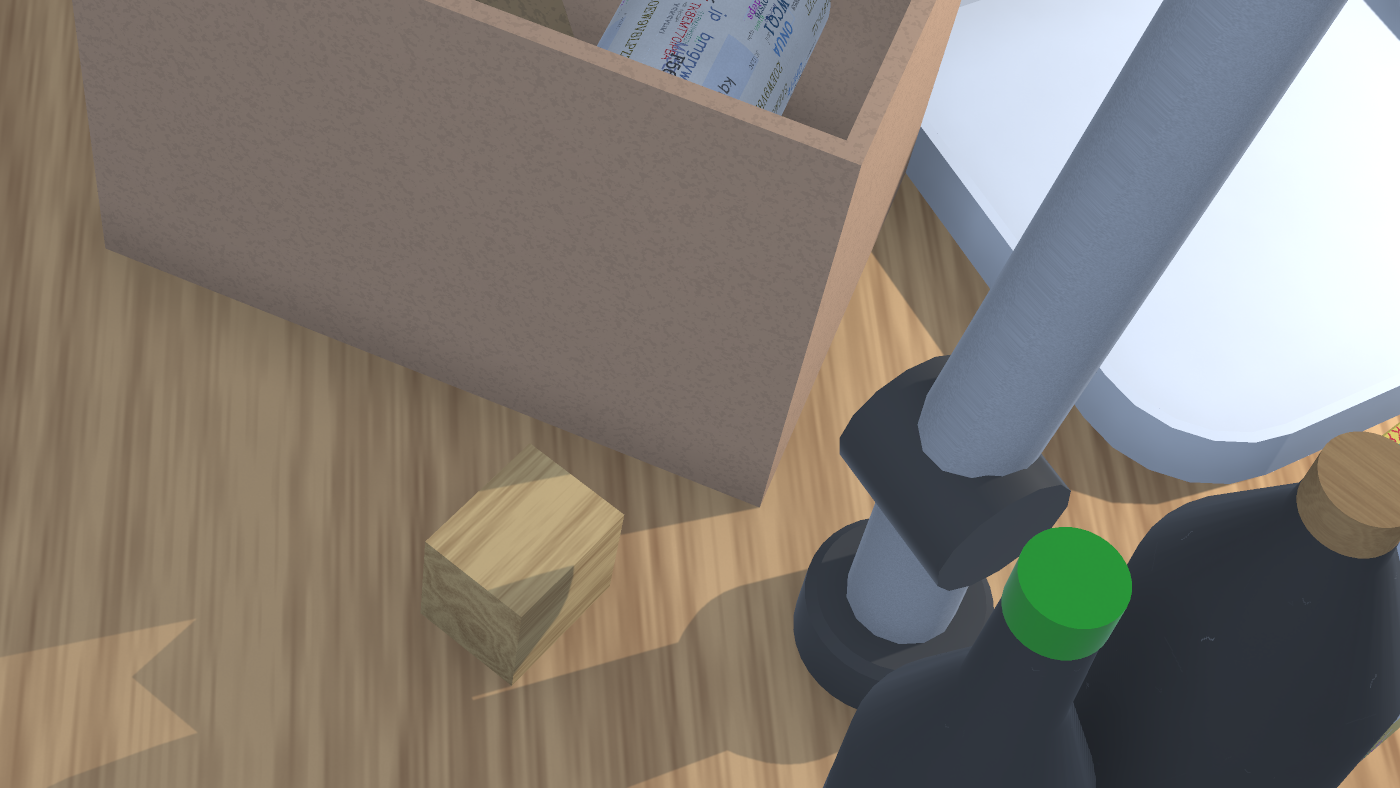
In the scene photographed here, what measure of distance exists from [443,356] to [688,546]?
0.128 metres

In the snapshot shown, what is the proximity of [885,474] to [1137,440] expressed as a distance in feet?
0.688

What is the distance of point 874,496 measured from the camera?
0.807 m

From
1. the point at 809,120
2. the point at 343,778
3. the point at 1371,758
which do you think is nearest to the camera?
the point at 343,778

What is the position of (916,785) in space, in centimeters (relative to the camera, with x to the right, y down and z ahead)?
(6.1, 11.1, 64.2)

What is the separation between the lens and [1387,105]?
1111mm

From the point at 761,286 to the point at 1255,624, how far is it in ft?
0.857

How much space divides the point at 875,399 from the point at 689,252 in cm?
8.9

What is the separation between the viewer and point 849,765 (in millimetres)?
666

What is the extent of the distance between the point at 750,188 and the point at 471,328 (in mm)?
173

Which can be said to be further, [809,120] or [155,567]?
[809,120]

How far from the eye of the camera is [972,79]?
108.4 centimetres

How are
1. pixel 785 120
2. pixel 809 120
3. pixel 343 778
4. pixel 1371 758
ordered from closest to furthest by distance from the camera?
pixel 785 120 < pixel 343 778 < pixel 1371 758 < pixel 809 120

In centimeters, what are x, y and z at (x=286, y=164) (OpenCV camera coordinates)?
(-15.9, -8.8, 87.1)

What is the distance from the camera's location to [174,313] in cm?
95.0

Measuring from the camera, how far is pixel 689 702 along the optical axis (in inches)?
34.66

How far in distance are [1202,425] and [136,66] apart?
1.546 feet

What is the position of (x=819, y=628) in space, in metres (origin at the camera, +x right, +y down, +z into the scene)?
(0.046, 0.090, 0.869)

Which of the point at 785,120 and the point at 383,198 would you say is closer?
the point at 785,120

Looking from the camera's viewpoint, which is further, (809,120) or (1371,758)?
(809,120)

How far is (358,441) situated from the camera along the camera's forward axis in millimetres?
927

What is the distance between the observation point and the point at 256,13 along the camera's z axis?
808mm

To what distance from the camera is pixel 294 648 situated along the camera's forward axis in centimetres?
87.1
